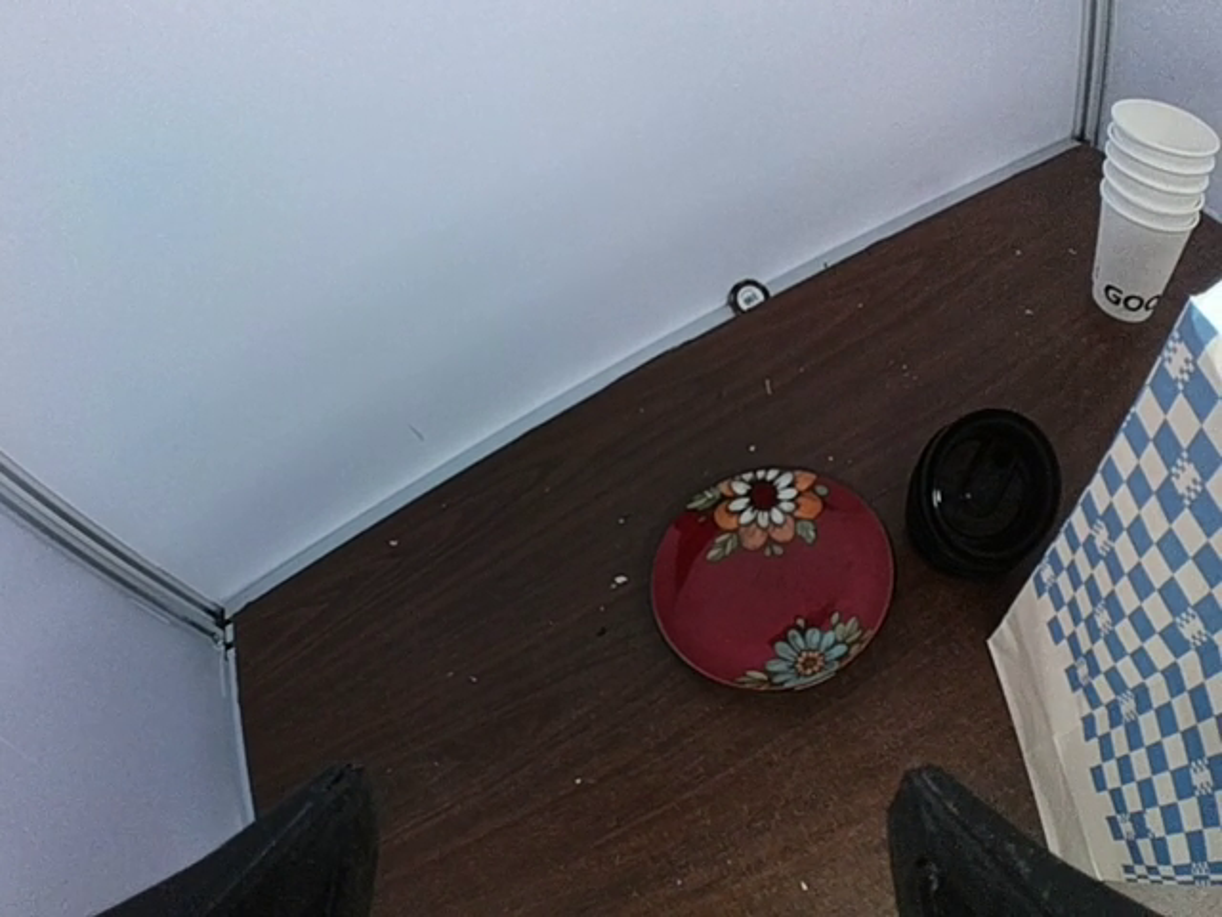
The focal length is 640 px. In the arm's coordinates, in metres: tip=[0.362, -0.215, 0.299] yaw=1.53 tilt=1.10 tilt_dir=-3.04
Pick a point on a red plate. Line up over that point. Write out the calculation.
Red plate: at (774, 568)
Going straight down, the gripper lands at: (775, 870)
Gap right in the image ≈ 0.016 m
Gap up in the image ≈ 0.189 m
Image right, in the arm's axes = (cos(yaw), sin(yaw)) = (cos(1.53), sin(1.53)) = (0.041, 0.999)
Image up, in the arm's axes = (-sin(yaw), cos(yaw)) = (-0.999, 0.041)
Move = gap right × image right + gap up × image up = 0.016 × (0.041, 0.999) + 0.189 × (-0.999, 0.041) = (-0.188, 0.024) m
Goal = tip + move = (0.362, -0.215) + (-0.188, 0.024) = (0.174, -0.191) m
Distance to move = √((-0.188)² + 0.024²) = 0.190 m
Lined up already (within 0.02 m)? 0.190 ≥ 0.02, so no
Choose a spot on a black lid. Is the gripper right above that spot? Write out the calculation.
Black lid: at (986, 476)
Going straight down, the gripper lands at: (775, 870)
Gap right in the image ≈ 0.153 m
Gap up in the image ≈ 0.192 m
Image right, in the arm's axes = (cos(yaw), sin(yaw)) = (cos(1.53), sin(1.53)) = (0.041, 0.999)
Image up, in the arm's axes = (-sin(yaw), cos(yaw)) = (-0.999, 0.041)
Move = gap right × image right + gap up × image up = 0.153 × (0.041, 0.999) + 0.192 × (-0.999, 0.041) = (-0.186, 0.161) m
Goal = tip + move = (0.362, -0.215) + (-0.186, 0.161) = (0.176, -0.054) m
Distance to move = √((-0.186)² + 0.161²) = 0.246 m
Lined up (within 0.02 m)? 0.246 ≥ 0.02, so no
